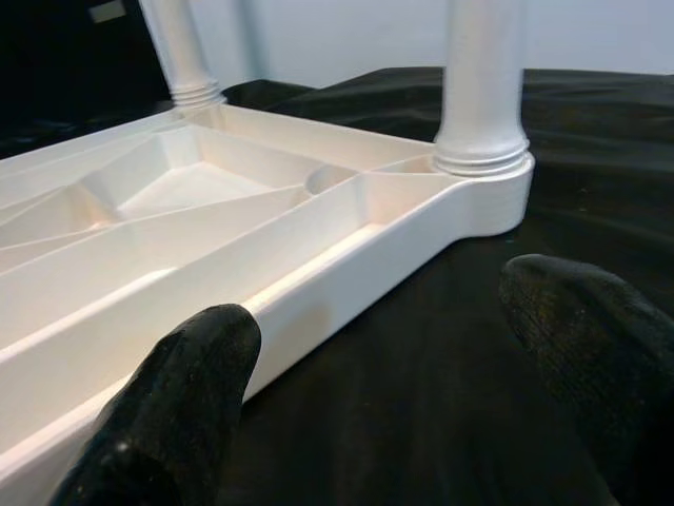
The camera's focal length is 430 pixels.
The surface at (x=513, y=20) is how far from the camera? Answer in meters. 0.187
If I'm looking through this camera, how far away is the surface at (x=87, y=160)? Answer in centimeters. 33.7
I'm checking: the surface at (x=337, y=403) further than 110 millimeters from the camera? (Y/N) Y
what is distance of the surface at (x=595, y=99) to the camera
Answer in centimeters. 41.6
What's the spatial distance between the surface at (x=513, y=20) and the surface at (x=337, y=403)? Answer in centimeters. 17.7
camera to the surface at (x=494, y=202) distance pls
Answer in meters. 0.223
